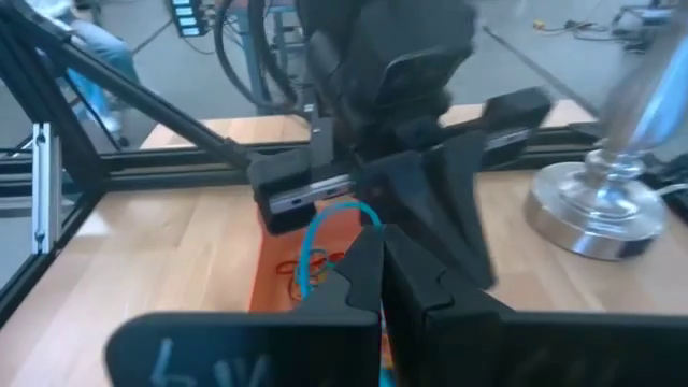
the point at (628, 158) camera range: 327 mm.
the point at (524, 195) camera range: 439 mm.
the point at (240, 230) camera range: 413 mm.
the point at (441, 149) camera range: 183 mm.
